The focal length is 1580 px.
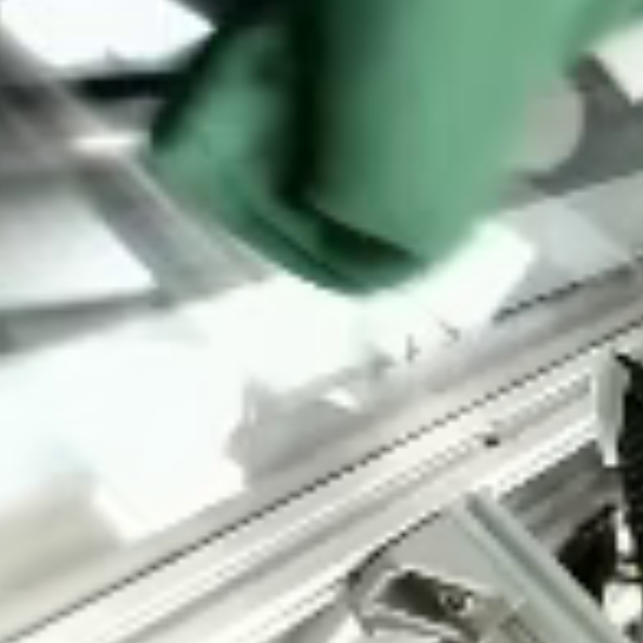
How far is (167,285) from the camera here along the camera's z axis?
28.9 centimetres

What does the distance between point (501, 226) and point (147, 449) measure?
0.113 meters

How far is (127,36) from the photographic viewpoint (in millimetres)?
215

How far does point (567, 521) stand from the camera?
2.232 feet

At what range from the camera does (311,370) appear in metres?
0.386

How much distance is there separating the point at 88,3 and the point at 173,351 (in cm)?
12.3

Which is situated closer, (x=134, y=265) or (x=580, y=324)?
(x=134, y=265)

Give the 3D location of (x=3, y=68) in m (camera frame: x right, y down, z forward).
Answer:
(-0.041, -0.033, 0.201)

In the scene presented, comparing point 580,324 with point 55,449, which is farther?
point 580,324

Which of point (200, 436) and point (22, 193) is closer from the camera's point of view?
point (22, 193)

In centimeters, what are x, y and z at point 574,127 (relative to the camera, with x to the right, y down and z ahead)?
(6.1, -4.7, 38.2)

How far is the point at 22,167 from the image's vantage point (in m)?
0.223

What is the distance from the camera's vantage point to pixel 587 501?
673mm

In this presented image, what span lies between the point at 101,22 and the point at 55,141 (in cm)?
2.3

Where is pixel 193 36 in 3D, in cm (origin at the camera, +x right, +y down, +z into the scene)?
(-1.9, -4.2, 22.8)

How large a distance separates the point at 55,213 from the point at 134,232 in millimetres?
25

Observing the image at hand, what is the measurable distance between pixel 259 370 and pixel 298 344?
0.011m

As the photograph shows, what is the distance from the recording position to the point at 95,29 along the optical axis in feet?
0.683

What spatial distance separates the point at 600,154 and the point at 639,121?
0.014 meters

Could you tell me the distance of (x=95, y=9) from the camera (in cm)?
20.5

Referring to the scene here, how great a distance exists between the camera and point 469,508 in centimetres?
46.9
